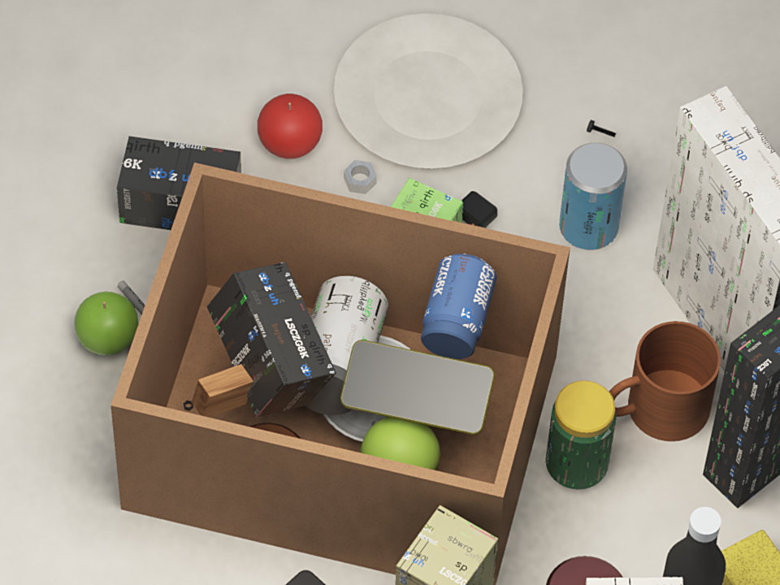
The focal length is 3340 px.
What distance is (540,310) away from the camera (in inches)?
138.42

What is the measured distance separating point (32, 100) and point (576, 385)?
74.7cm

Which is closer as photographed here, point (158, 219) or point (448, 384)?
point (448, 384)

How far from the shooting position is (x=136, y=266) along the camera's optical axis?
11.999ft

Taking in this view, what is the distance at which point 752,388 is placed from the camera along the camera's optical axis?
10.903ft

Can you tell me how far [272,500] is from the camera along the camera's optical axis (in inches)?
133.65

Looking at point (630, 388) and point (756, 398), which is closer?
point (756, 398)

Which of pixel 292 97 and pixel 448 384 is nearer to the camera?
pixel 448 384

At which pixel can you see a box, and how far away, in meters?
(271, 338), 3.365 meters

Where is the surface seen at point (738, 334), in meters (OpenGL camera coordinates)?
(0.367, -0.044, -3.518)

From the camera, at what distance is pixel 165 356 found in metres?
3.485

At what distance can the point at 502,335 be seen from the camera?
357.6 cm

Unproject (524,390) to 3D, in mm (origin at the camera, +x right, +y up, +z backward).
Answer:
(134, -98, -3332)

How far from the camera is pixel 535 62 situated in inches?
150.10

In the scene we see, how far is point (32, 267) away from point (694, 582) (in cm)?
83.7

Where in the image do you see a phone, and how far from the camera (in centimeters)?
(418, 387), 341.3 centimeters

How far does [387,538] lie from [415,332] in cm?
30.0

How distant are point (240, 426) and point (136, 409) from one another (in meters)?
0.104

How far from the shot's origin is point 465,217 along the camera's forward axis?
3686 mm
